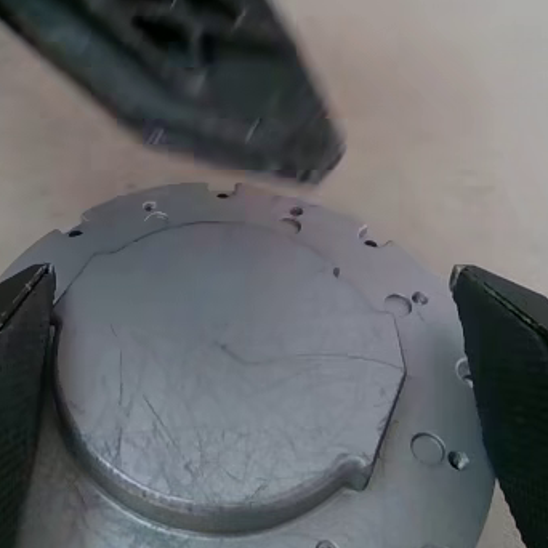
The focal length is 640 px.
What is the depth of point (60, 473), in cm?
8.6
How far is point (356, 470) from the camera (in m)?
0.082
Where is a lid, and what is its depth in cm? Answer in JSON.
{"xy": [225, 364], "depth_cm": 9.3}
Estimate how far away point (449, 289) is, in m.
0.105
